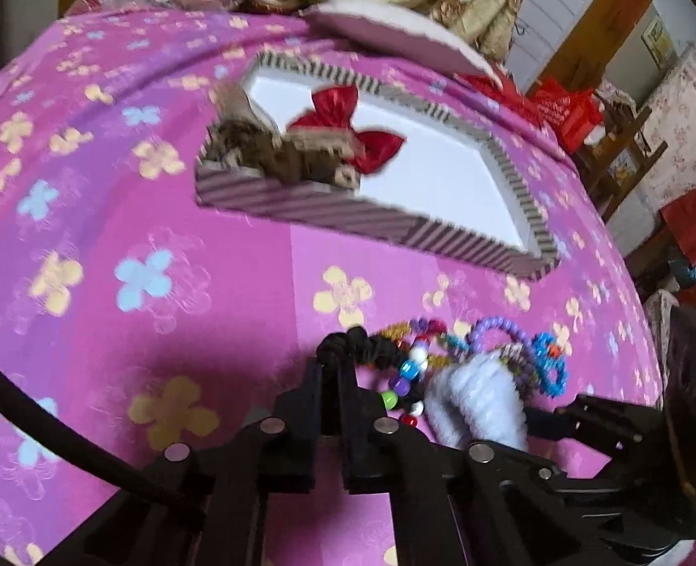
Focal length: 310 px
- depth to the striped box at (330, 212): 19.5 centimetres
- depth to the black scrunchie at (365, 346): 14.7 centimetres
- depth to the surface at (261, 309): 16.7 centimetres
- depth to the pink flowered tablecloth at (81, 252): 13.4 centimetres
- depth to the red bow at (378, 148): 24.8 centimetres
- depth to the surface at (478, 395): 14.8 centimetres
